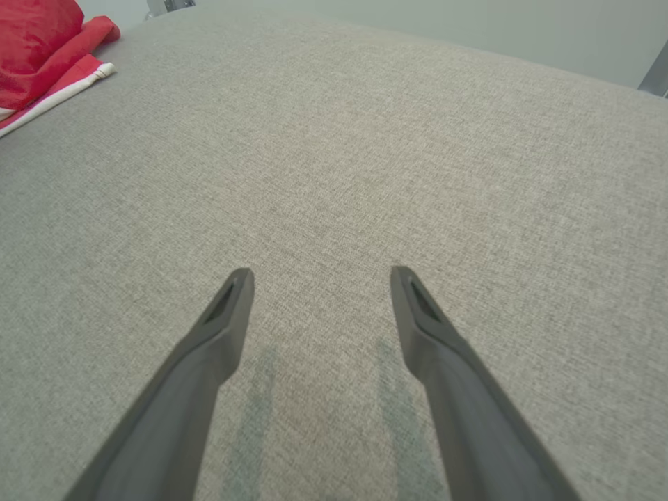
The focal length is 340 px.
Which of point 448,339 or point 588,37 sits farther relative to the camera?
point 588,37

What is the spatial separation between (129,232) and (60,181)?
3.39 inches

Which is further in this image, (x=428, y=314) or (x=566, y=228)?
(x=566, y=228)

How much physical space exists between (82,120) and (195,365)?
293mm

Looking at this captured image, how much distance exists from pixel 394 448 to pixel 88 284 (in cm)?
16.8

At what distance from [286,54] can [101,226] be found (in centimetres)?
21.6

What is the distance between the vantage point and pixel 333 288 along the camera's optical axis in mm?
159

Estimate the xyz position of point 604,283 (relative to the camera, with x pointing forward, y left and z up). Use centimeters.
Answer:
(15.3, -11.6, -1.4)

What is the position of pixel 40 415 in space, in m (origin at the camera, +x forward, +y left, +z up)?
(0.142, 0.132, -0.075)

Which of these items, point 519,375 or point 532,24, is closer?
point 519,375

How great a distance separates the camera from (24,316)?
0.168 m

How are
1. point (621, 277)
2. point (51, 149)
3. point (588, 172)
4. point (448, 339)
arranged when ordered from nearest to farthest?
point (448, 339) → point (621, 277) → point (588, 172) → point (51, 149)

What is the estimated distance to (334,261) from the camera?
16.7 cm

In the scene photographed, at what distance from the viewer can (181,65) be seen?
304 mm

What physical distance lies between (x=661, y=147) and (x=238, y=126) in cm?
26.2

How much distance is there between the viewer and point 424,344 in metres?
0.084

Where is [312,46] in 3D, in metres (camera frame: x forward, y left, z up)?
(0.310, 0.019, 0.186)

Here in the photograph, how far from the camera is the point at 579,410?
0.410 feet

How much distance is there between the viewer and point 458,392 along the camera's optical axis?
7.1cm

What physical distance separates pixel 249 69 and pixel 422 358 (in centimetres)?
28.6

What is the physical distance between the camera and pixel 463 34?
0.565 m

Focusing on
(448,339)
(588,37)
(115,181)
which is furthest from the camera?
(588,37)

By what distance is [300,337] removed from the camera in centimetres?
14.7
